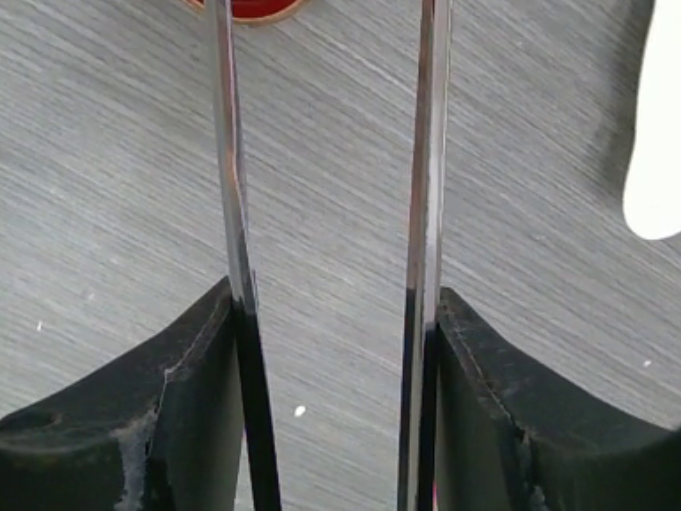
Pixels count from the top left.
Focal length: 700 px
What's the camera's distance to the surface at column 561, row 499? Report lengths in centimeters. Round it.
Somewhere near 5 centimeters.

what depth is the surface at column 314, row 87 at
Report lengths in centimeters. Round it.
27 centimeters.

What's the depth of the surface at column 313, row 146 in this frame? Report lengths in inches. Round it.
Close to 11 inches.

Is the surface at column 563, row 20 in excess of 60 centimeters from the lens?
No.

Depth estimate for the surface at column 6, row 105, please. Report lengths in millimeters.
It's 249 millimeters away.

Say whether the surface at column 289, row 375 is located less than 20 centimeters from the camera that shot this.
No.

